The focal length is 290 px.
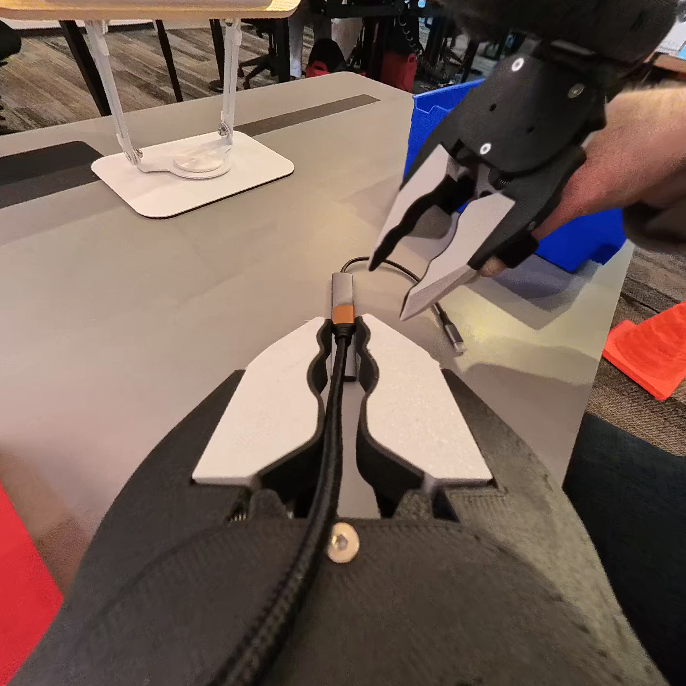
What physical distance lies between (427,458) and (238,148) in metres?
0.526

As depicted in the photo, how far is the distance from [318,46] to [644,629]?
3.329 m

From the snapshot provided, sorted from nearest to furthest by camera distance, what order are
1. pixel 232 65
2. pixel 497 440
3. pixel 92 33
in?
pixel 497 440 < pixel 92 33 < pixel 232 65

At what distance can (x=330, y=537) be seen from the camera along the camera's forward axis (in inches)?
1.99

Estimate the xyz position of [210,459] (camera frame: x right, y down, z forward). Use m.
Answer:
(-0.031, 0.027, 0.067)

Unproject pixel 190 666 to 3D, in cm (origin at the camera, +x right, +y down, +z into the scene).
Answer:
(-2.0, 4.2, 3.7)

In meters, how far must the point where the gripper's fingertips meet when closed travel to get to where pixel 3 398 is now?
0.247

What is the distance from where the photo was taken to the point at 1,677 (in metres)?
0.127

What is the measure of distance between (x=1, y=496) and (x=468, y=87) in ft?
2.141

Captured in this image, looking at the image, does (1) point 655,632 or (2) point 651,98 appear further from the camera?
(1) point 655,632

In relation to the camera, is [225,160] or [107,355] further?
[225,160]

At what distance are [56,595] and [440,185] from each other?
1.043 ft

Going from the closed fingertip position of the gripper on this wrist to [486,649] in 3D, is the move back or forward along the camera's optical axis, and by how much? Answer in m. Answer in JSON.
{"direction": "back", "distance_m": 0.104}

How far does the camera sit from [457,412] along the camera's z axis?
7.8 cm

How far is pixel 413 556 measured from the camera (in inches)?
1.86

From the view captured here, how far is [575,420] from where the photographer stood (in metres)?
0.238

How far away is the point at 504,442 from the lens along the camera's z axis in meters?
0.071

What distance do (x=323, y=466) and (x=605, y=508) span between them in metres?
0.312

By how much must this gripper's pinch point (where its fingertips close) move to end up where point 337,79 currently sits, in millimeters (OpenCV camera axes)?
(-15, -650, 578)

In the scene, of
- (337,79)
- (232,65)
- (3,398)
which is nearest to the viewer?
(3,398)

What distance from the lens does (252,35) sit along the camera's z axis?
3575 millimetres

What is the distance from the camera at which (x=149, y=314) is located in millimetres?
253

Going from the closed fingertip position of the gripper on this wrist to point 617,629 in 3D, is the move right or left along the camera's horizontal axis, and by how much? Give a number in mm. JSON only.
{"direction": "right", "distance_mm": 41}

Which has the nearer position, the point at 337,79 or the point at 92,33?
the point at 92,33

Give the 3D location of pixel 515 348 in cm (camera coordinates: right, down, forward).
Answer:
(16.5, 0.6, 27.6)

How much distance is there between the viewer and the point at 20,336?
0.746 feet

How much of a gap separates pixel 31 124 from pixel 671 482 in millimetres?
3120
